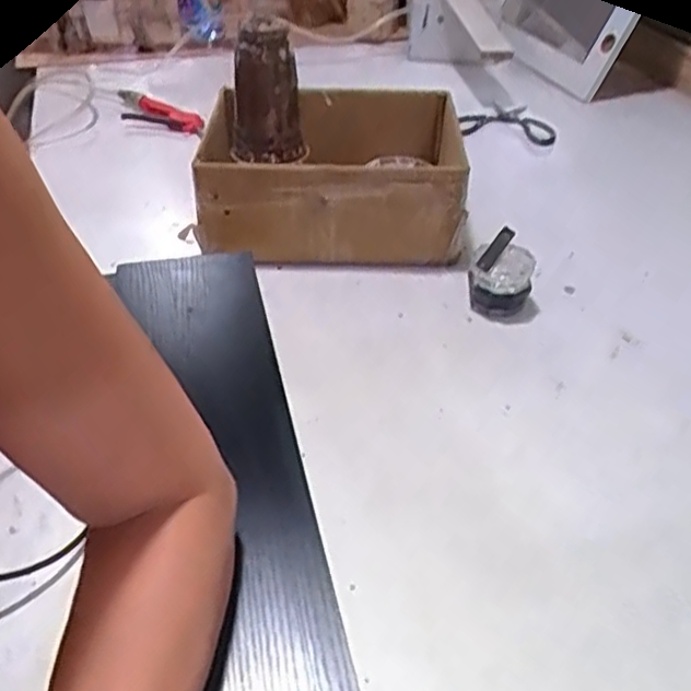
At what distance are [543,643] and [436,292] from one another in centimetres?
46.3

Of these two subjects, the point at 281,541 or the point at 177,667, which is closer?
the point at 177,667

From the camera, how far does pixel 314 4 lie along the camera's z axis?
2.048m

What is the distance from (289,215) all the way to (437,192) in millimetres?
180

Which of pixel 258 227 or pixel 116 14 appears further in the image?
pixel 116 14

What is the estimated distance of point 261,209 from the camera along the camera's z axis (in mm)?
866

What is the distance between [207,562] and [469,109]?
57.65 inches

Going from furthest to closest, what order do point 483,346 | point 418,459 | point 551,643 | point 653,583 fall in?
point 483,346 > point 418,459 > point 653,583 > point 551,643

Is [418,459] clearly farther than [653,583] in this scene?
Yes

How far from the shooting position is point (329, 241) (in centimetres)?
87.1

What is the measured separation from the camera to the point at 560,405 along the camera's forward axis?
0.711m

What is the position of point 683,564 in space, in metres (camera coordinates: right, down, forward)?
(0.267, 0.173, 0.573)

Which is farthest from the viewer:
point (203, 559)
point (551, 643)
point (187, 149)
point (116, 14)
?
point (116, 14)

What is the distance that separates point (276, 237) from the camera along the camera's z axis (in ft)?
2.871

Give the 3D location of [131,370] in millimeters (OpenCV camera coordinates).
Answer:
(-93, 11, 317)

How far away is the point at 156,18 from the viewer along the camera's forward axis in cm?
198.7

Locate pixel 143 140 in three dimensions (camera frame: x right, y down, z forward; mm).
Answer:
(-371, -377, 1336)

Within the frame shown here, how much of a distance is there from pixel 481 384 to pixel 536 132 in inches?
35.30

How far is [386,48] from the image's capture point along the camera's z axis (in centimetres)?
192.4

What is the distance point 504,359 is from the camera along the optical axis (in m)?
0.781

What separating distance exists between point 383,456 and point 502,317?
0.888 ft

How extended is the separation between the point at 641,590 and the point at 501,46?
1271mm

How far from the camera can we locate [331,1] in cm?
203.5
